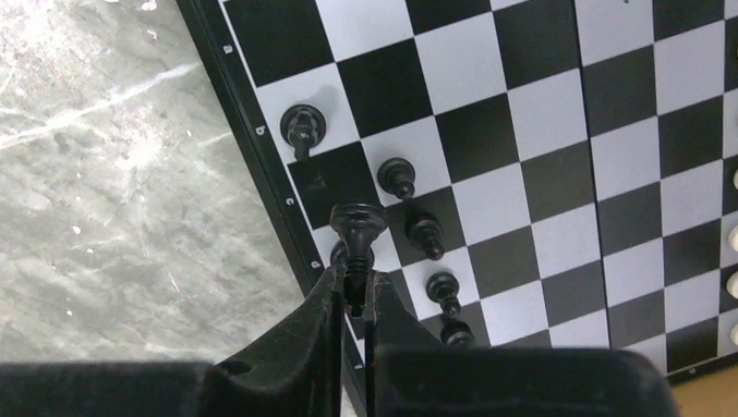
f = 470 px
Query: What's the distance from my viewpoint to the spot at pixel x=116, y=158? Reply in plain English.
Result: The camera sees the spot at pixel x=116, y=158 at a depth of 0.201 m.
Query: Please report the distance between the lens and the spot at pixel x=159, y=317. Reply in plain English.
Result: The camera is separated from the spot at pixel x=159, y=317 by 0.232 m.
Query: Tell me the distance from the viewpoint to the spot at pixel x=547, y=36. Reply in plain English.
Result: The range from the camera to the spot at pixel x=547, y=36 is 0.187 m.
Query: how far away is the spot at pixel x=219, y=52 from the camera in this shot
Reply in plain English.
Result: The estimated depth of the spot at pixel x=219, y=52 from the camera is 0.176 m.
Query: What distance is the spot at pixel x=702, y=66 from the camera at? Reply in plain English.
Result: Judging by eye, the spot at pixel x=702, y=66 is 0.200 m from the camera.
Query: Quick one: the spot at pixel x=522, y=252 or the spot at pixel x=226, y=70, which is farther out from the camera? Reply in plain English.
Result: From the camera's viewpoint, the farther of the spot at pixel x=226, y=70 and the spot at pixel x=522, y=252 is the spot at pixel x=522, y=252.
